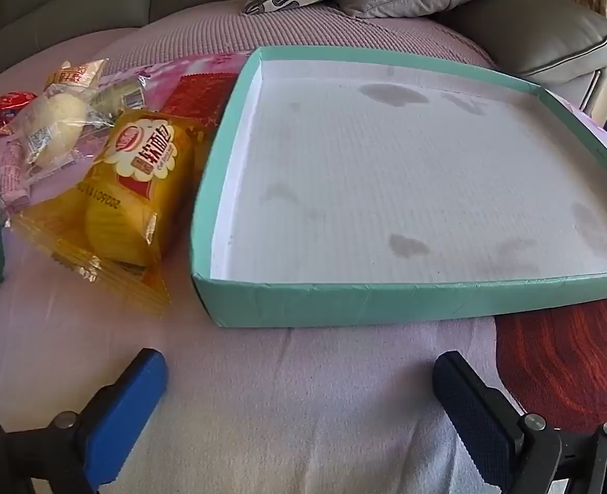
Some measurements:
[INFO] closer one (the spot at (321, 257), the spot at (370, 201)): the spot at (321, 257)
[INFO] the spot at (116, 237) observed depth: 10.3 cm
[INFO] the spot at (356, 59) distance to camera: 24.0 cm
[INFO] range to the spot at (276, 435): 8.8 cm
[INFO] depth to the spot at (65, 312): 11.1 cm
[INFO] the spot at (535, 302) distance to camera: 10.2 cm
